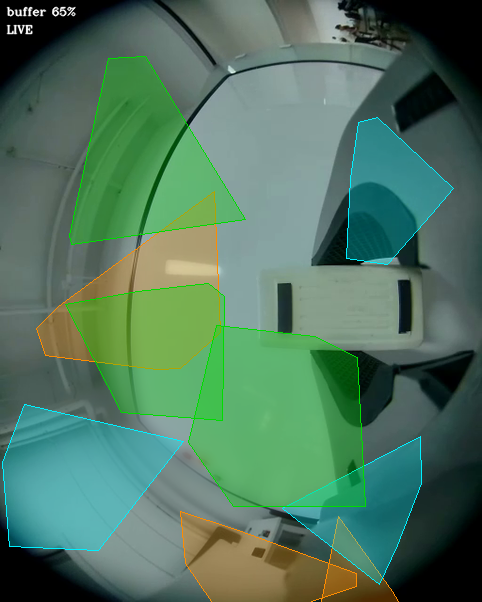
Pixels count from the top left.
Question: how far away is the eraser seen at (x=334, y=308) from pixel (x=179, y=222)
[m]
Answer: 0.230 meters

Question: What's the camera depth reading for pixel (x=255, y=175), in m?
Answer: 0.138 meters

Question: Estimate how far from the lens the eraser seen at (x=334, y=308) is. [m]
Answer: 0.075 meters

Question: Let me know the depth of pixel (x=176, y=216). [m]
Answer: 0.195 meters

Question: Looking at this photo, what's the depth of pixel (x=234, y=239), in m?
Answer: 0.157 meters

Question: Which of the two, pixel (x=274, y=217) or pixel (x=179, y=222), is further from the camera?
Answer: pixel (x=179, y=222)

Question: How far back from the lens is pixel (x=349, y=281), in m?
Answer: 0.073 meters

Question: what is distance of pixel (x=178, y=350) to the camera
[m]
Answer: 0.216 meters

